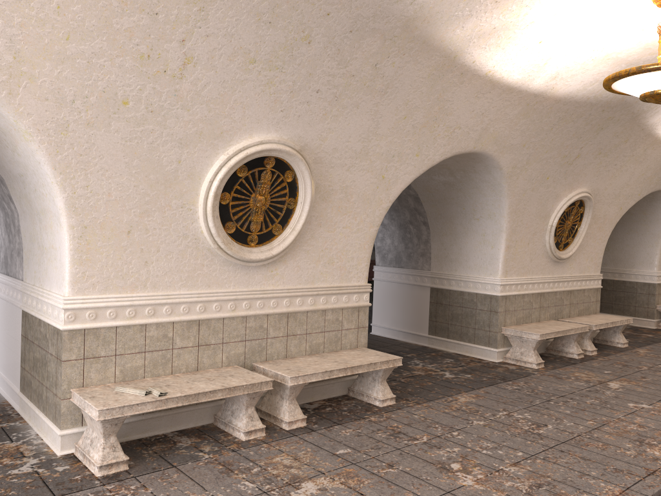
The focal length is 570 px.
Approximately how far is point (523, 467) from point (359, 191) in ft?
10.1

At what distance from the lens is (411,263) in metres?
9.64

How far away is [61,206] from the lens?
4.30 m

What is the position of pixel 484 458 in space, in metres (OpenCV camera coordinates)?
(1.27, 1.73, 4.71)

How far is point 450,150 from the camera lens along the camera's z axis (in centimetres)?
665

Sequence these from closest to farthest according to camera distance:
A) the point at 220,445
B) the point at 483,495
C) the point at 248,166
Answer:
1. the point at 483,495
2. the point at 220,445
3. the point at 248,166

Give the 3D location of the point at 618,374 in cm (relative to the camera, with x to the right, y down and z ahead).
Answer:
(398, 174, 791)

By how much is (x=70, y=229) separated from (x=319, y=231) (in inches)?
97.3

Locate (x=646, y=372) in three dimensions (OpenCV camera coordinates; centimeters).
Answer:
(447, 176, 810)

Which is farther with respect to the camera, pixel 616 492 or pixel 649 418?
pixel 649 418

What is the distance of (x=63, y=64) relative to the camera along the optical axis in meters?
3.84

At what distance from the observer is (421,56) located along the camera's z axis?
17.4 feet

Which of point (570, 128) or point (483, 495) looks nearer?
point (483, 495)

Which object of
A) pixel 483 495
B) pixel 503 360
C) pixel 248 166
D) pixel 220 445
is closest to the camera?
pixel 483 495

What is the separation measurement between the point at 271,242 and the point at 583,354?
5906 mm

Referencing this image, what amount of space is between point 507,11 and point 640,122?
170 inches

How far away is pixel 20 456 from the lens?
4.39 metres

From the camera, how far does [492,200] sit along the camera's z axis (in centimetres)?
812

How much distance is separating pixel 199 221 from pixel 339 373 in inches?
77.0

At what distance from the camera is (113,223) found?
4566 millimetres

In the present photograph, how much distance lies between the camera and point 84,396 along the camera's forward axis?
4288 millimetres

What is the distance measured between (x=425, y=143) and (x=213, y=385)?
345 cm
